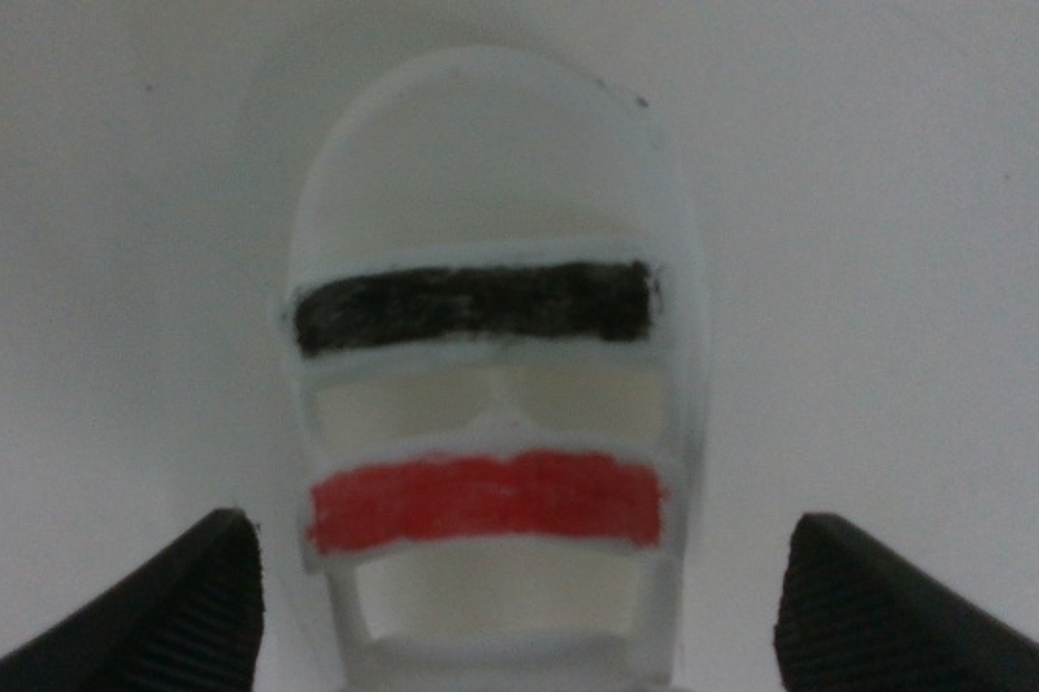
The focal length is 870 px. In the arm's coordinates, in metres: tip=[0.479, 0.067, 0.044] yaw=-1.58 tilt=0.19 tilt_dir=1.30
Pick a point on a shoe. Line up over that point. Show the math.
Shoe: pixel (481, 385)
Going straight down, the gripper lands at: (520, 575)
Offset right in the picture ≈ -0.006 m
Offset up in the picture ≈ 0.025 m
Picture right, in the arm's axes = (cos(yaw), sin(yaw)) = (cos(-1.58), sin(-1.58)) = (-0.009, -1.000)
Picture up, in the arm's axes = (-sin(yaw), cos(yaw)) = (1.000, -0.009)
Move = offset right * picture right + offset up * picture up = -0.006 * (-0.009, -1.000) + 0.025 * (1.000, -0.009) = (0.025, 0.006) m
New position = tip + move = (0.479, 0.067) + (0.025, 0.006) = (0.504, 0.073) m
Length of the move = sqrt(0.025^2 + 0.006^2) = 0.026 m
Lined up to begin with (within 0.02 m)? 0.026 >= 0.02, so no
